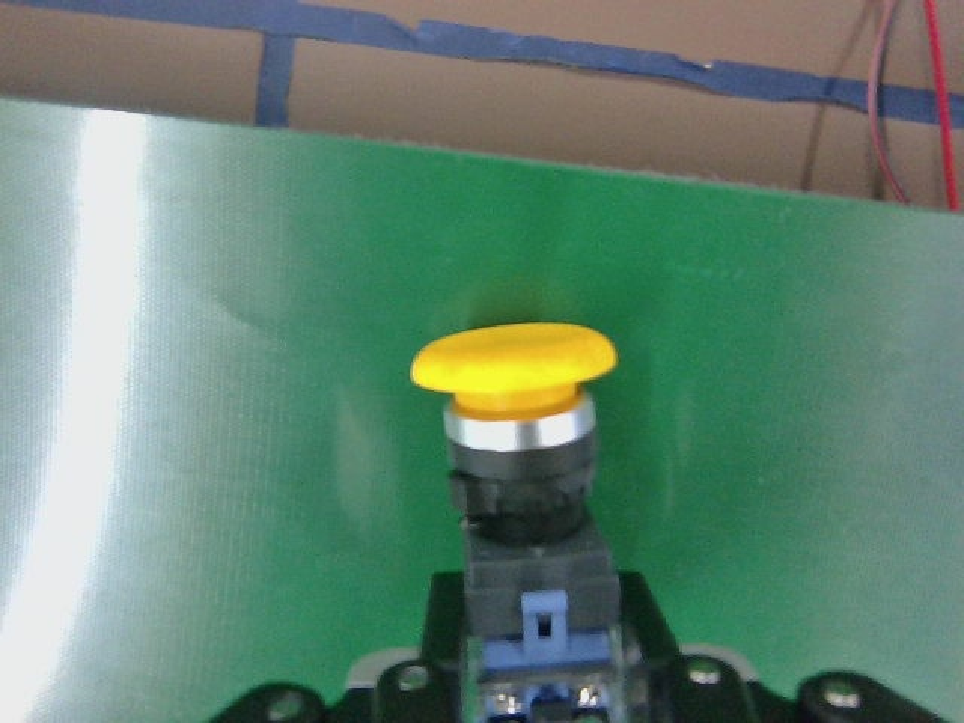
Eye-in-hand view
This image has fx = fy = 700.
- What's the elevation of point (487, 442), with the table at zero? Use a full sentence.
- Measured up from the table, point (487, 442) is at 1.9 cm.
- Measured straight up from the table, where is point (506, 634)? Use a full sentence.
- Measured up from the table, point (506, 634) is at 2.5 cm.
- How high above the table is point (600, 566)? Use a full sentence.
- Relative to the table, the height of point (600, 566) is 2.3 cm.
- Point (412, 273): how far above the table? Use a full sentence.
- Relative to the table, the height of point (412, 273) is 0.0 cm.
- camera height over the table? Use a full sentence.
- The camera is 15.2 cm above the table.
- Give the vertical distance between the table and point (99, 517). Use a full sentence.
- Point (99, 517) is 0.0 cm above the table.
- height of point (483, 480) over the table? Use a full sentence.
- Relative to the table, the height of point (483, 480) is 1.9 cm.
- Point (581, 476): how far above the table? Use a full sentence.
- Relative to the table, the height of point (581, 476) is 1.7 cm.
